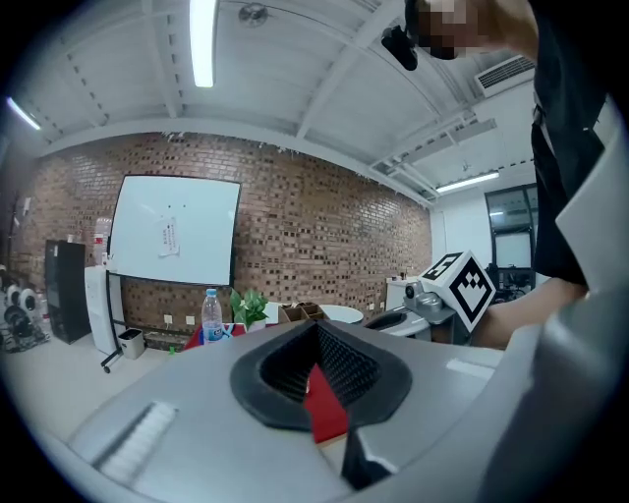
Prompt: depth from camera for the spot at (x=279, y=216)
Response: 1.634 m

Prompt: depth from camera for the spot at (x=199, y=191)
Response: 1.032 m

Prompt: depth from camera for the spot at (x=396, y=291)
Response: 2.159 m

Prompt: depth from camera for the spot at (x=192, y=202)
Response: 1.007 m

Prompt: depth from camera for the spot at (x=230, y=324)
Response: 0.606 m

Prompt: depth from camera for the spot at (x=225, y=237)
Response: 1.126 m

